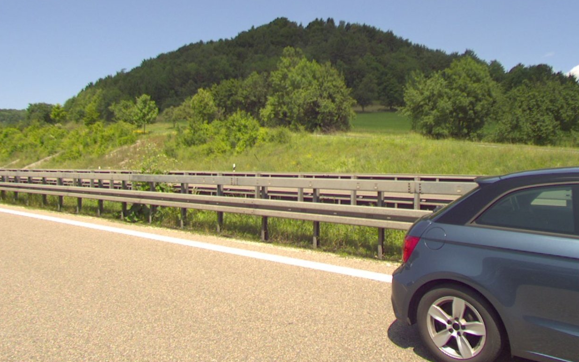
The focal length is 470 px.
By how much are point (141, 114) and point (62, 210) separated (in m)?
54.9

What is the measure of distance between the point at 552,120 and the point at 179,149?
139ft

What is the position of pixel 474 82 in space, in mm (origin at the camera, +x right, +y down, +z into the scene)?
(22286, -11655, 56521)

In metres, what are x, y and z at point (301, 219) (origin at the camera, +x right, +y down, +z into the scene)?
(0.20, 0.64, 8.21)

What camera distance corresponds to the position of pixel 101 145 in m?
66.2

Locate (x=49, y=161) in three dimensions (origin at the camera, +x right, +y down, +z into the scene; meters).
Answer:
(-36.97, -3.00, 71.08)

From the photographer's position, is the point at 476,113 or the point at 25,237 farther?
the point at 476,113

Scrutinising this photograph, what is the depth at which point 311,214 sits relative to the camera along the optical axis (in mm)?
8081

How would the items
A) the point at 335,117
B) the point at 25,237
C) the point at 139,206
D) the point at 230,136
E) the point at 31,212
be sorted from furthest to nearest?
the point at 335,117 > the point at 230,136 > the point at 31,212 > the point at 139,206 > the point at 25,237

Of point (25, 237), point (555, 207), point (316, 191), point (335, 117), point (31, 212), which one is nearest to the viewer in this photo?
point (555, 207)

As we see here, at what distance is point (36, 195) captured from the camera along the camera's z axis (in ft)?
51.0

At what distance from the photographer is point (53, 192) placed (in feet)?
48.8

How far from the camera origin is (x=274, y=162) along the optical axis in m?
40.4

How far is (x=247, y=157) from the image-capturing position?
44286 mm

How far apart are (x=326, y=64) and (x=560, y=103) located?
2853 cm

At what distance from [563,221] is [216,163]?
141 ft

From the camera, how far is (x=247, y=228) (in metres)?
9.92

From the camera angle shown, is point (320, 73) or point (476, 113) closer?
point (476, 113)

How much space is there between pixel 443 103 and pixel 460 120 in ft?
9.75

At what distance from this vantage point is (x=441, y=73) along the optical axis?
6190 cm

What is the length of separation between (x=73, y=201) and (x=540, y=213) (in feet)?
52.0

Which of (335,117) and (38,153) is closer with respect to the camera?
(335,117)

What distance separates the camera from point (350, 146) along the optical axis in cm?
3837
